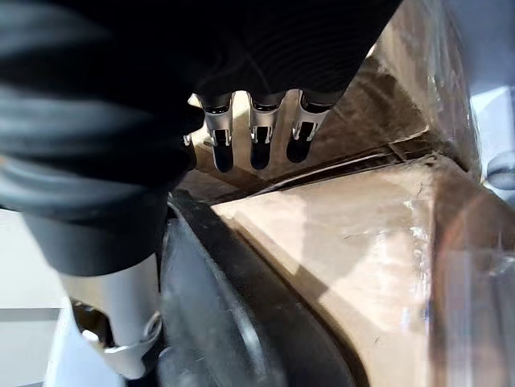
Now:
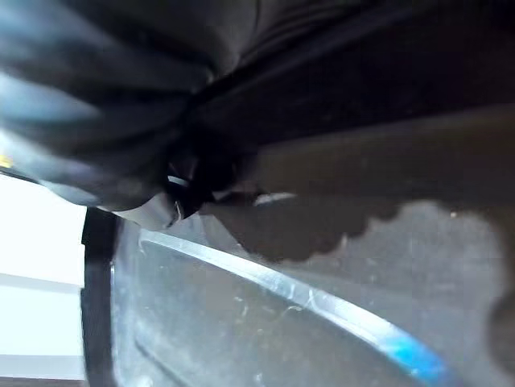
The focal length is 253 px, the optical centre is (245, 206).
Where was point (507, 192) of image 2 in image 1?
out of view
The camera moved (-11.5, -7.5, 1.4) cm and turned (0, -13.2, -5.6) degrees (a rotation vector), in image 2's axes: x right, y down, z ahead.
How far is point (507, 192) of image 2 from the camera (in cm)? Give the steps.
In image 1: out of view, so can't triangulate
Estimated depth ≈ 6.5 cm
